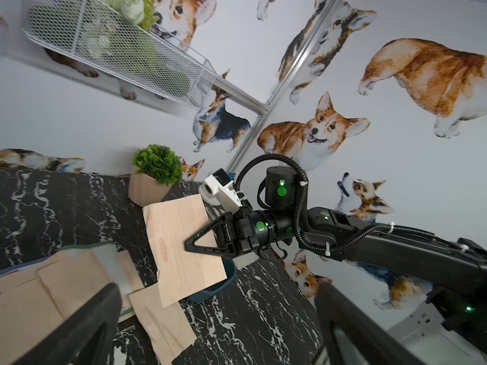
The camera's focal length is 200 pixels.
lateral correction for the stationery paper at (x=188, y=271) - 0.048 meters to the left.
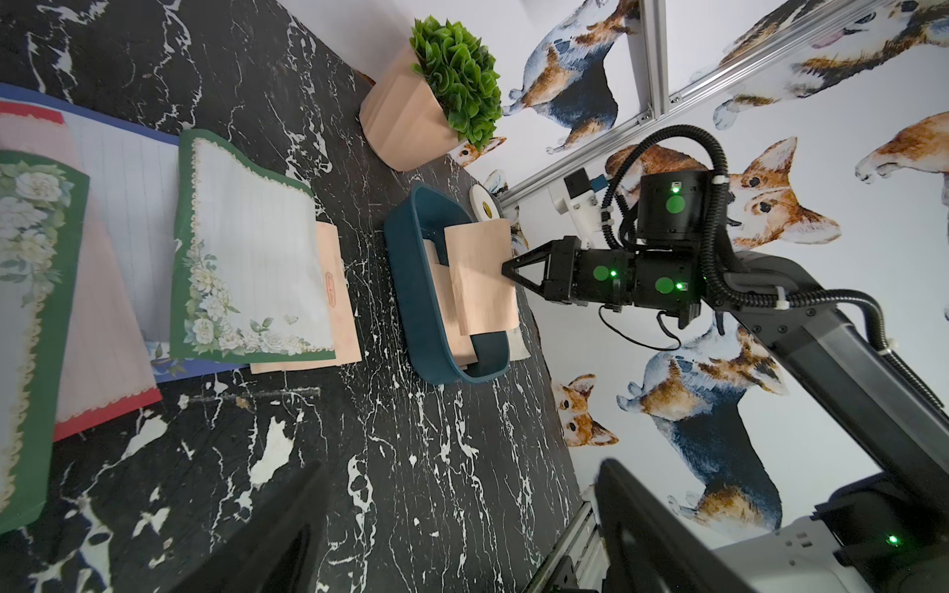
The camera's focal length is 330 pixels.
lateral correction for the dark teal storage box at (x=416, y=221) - 0.054 meters to the left.
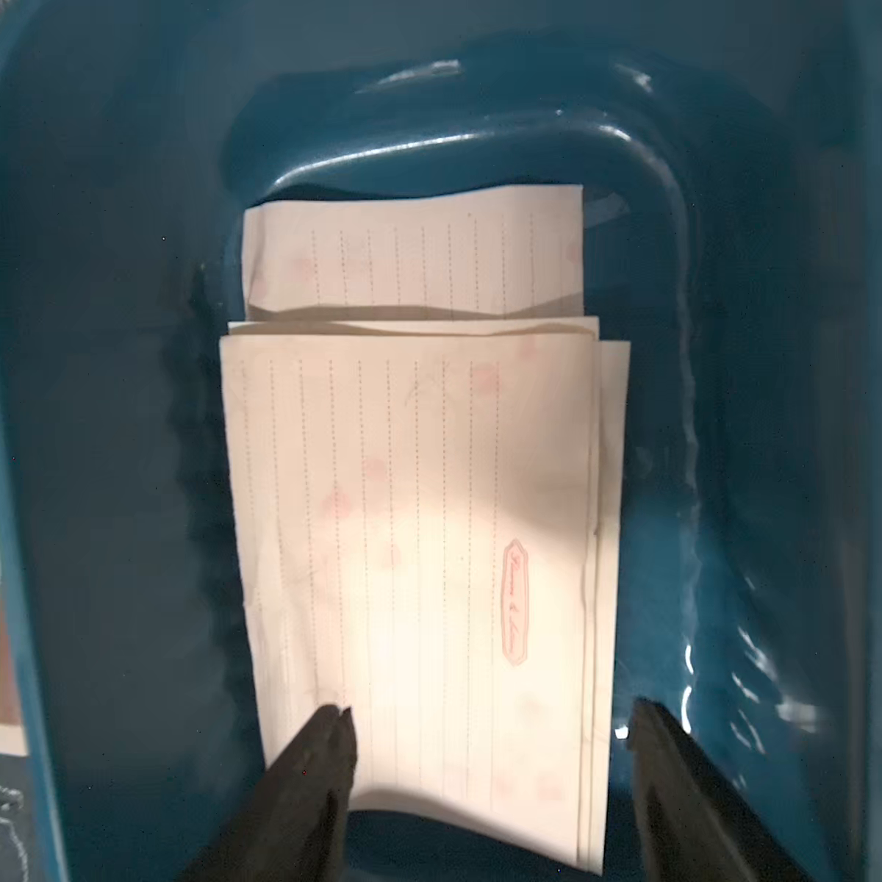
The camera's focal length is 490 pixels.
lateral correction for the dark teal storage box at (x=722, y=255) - 0.054 meters to the right.
